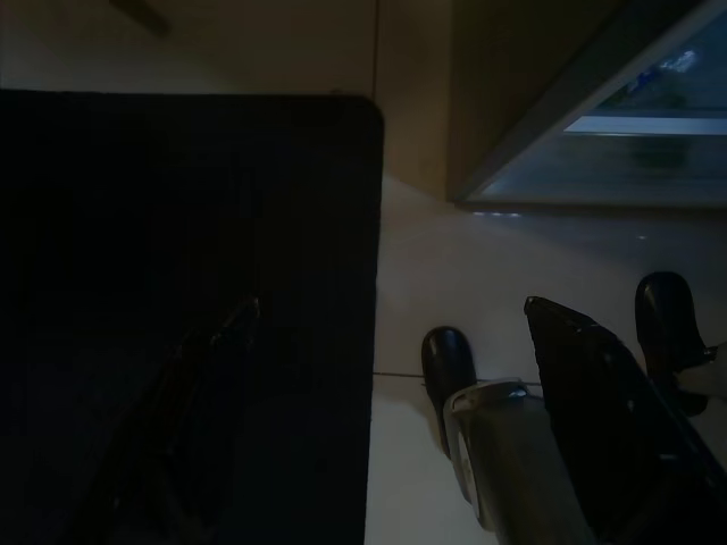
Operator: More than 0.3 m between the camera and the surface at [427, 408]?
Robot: Yes.
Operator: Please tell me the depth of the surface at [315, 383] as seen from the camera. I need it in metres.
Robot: 0.631
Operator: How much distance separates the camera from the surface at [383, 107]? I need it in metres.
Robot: 0.645
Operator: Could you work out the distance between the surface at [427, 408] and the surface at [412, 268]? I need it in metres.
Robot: 0.193
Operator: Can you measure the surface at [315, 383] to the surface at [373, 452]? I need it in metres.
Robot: 0.124
